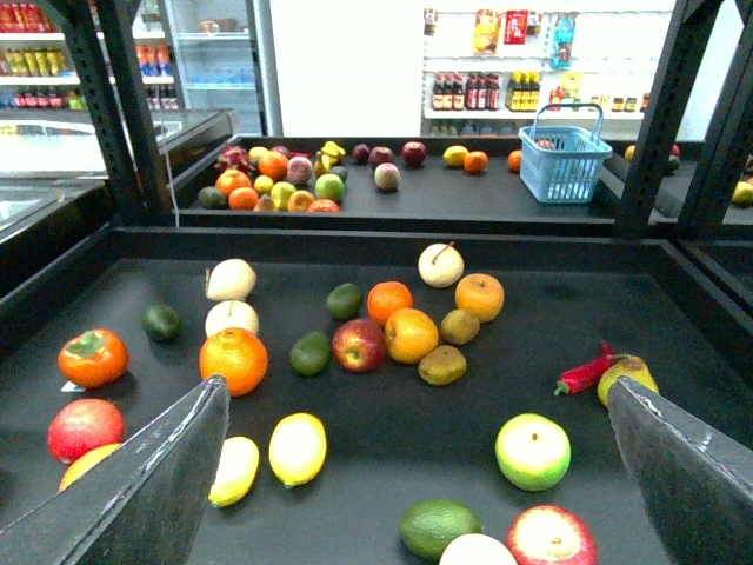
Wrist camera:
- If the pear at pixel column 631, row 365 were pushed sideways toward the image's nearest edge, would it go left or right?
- Right.
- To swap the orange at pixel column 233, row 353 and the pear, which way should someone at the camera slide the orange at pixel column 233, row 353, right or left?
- Right.
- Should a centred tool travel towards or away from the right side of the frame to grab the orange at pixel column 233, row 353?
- Away from.
